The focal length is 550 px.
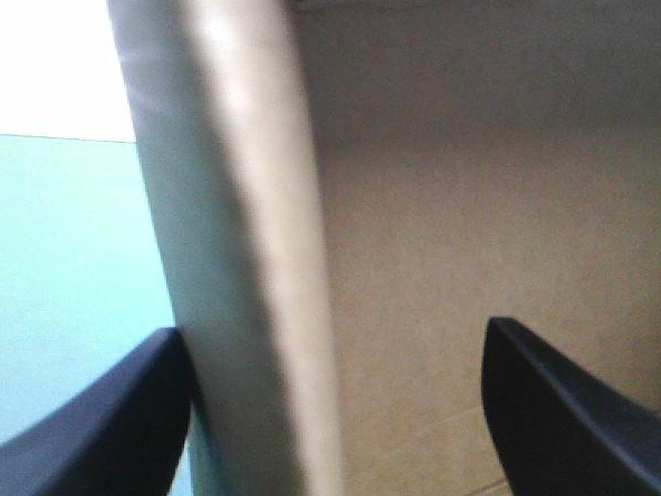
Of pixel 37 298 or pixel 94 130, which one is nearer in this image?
pixel 37 298

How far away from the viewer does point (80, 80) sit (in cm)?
57.6

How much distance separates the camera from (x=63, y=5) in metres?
0.535

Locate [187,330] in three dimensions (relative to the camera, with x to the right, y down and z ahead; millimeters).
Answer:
(-29, 16, 112)

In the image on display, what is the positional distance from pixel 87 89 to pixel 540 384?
601 millimetres

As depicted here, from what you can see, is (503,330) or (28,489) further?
(503,330)

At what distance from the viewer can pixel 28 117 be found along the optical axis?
1.874 ft

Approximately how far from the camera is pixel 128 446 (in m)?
0.089

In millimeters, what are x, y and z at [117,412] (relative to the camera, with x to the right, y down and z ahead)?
(-32, 25, 85)

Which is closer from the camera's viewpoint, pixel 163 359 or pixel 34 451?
pixel 34 451

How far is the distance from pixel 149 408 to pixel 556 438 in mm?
66

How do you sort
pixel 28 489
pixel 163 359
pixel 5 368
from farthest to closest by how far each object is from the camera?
pixel 5 368 → pixel 163 359 → pixel 28 489

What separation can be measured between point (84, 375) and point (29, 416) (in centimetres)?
4.2

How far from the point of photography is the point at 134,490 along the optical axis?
9.1 centimetres

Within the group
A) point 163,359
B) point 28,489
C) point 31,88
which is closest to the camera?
point 28,489

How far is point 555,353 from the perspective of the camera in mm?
101

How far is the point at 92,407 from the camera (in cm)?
8.6

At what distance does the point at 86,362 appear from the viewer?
1.259ft

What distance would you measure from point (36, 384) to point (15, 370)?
0.016 metres

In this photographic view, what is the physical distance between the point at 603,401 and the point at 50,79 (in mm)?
612

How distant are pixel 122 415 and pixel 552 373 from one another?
0.225 ft

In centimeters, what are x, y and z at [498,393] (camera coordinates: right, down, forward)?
(3.3, 2.9, 11.1)

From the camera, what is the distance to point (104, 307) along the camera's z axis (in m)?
0.421
